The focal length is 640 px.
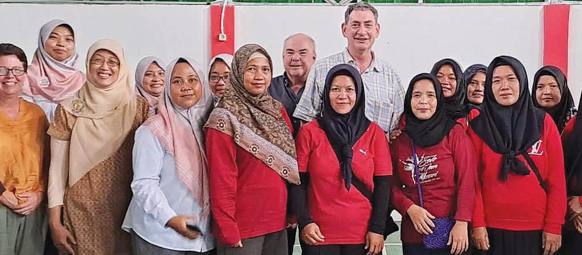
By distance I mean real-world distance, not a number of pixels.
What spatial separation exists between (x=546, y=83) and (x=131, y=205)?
2.26 m

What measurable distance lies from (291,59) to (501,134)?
4.85ft

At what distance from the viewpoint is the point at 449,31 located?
22.6 feet

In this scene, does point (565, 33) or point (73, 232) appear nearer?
point (73, 232)

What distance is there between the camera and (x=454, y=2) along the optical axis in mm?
7089

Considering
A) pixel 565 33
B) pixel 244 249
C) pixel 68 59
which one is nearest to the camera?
pixel 244 249

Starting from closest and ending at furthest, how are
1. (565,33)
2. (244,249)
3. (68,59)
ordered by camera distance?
(244,249), (68,59), (565,33)

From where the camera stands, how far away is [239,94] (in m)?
2.88

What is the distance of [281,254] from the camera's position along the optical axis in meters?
2.98

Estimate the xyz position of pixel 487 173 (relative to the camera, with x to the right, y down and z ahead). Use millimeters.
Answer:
(914, 215, 2895)

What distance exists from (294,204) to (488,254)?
36.9 inches

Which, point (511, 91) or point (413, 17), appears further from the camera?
point (413, 17)

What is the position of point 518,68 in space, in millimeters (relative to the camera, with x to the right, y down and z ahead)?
(1043, -271, 2836)

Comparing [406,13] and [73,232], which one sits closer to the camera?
[73,232]

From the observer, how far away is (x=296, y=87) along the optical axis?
387cm

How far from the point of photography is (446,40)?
6897 mm

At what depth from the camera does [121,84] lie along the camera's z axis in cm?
306

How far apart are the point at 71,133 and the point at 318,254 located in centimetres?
123

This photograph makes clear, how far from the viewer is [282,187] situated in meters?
2.87

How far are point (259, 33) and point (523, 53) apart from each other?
9.60 feet

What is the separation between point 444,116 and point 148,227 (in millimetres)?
1426

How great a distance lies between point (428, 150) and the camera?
2.92 m

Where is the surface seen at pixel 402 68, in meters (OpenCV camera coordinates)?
(1.23, -0.65, 6.97)
